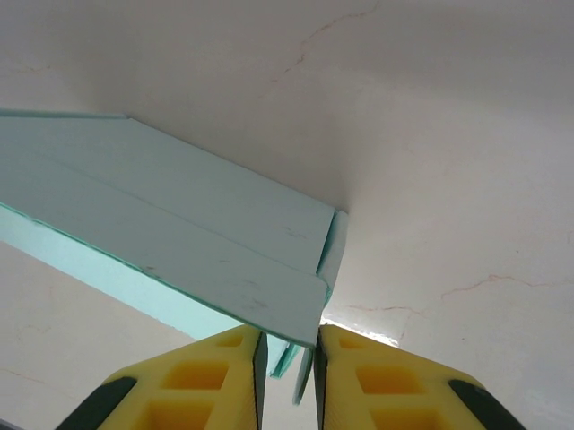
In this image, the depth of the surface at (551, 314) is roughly 8 inches.
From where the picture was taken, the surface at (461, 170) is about 7 inches away.
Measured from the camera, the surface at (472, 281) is 8 inches away.
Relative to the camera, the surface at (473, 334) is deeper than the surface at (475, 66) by 1 inch.
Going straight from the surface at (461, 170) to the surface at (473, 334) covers 4 inches.
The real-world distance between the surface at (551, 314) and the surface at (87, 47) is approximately 13 inches.
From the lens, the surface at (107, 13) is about 8 inches away.
